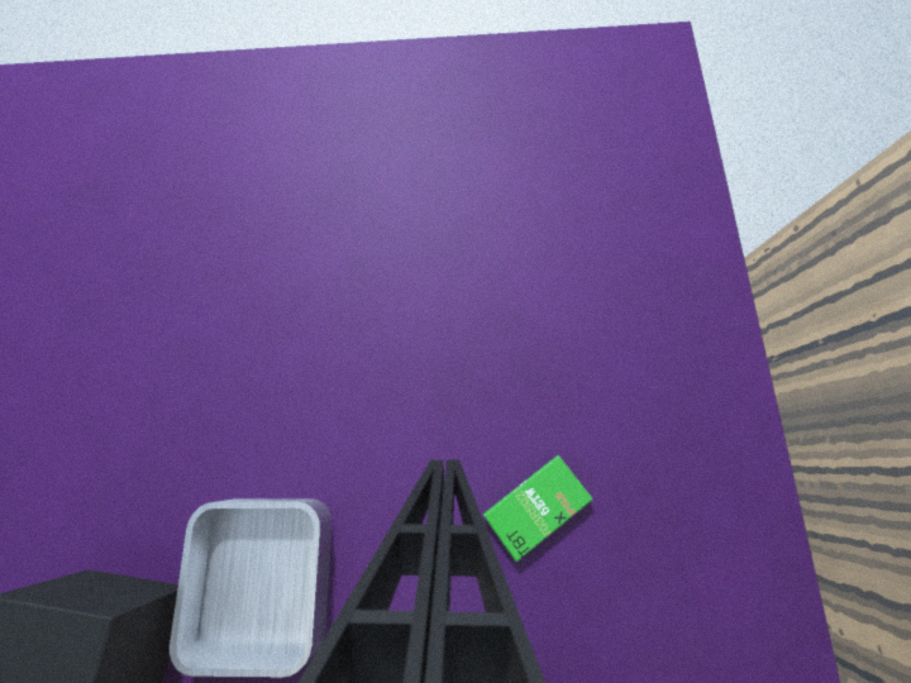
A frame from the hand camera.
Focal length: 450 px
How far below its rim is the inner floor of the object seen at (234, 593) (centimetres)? 1.9 centimeters
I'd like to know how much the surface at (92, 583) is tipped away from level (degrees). 90 deg
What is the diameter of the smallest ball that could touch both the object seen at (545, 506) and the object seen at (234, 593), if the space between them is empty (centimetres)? 9.2 centimeters
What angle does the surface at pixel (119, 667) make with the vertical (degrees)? 0 deg
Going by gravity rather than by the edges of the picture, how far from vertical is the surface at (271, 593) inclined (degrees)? 90 deg
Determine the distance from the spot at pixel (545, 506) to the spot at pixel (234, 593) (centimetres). 18.8 centimeters
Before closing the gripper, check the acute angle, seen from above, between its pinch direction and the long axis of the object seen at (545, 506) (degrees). 37 deg
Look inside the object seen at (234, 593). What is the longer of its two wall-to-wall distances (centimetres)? 7.9 centimeters
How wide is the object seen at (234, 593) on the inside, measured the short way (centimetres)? 6.9 centimeters
